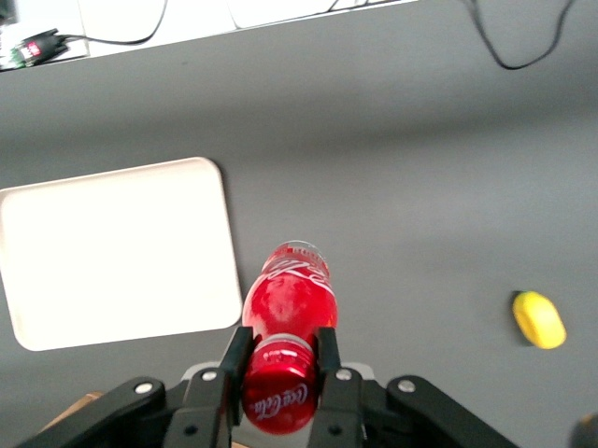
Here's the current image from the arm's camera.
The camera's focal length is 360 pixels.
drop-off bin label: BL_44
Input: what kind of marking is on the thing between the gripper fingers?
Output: it has white, flowing script lettering on a red background.
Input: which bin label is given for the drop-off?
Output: the drop-off bin label is BL_44.
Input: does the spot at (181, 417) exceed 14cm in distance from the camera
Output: No.
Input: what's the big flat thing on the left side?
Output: a pale rectangular tray or board
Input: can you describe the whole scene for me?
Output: a black gripper is around a red coca-cola bottle over a grey surface. there's a pale, rounded rectangular tray or board to the left and a small yellow object to the right. some dark cables show along the top.
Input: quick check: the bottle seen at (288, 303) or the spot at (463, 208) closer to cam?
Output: The bottle seen at (288, 303).
